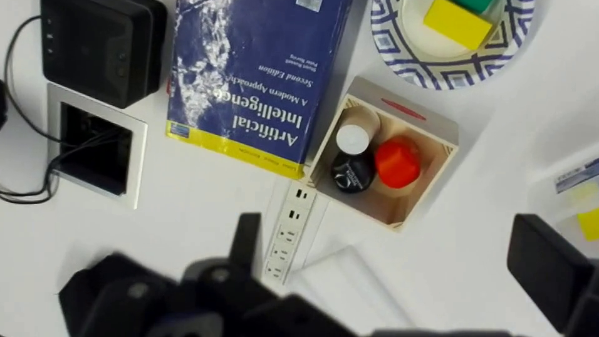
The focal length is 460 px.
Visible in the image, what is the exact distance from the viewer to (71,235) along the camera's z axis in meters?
0.817

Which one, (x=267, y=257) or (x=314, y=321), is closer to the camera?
(x=314, y=321)

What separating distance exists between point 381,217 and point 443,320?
0.230 m

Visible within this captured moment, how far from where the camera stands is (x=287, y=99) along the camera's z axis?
1.726ft

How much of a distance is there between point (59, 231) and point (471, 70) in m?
0.729

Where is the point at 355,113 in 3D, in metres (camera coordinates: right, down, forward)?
(0.065, -0.063, 0.531)

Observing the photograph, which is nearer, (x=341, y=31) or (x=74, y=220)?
(x=341, y=31)

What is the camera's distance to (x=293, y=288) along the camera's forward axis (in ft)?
2.396

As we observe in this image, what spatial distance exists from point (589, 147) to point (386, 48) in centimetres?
25.1

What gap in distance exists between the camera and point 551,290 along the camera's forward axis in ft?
0.438

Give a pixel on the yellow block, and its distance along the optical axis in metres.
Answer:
(457, 22), 0.458 metres

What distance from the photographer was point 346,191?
57.2 centimetres

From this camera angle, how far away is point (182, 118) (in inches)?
22.46

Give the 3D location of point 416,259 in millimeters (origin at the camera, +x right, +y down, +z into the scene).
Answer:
(164, 127, 641)

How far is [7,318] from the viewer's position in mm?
1010

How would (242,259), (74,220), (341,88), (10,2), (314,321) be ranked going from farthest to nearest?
(74,220), (10,2), (341,88), (242,259), (314,321)

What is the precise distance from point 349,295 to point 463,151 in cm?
29.2

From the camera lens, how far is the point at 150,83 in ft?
1.929
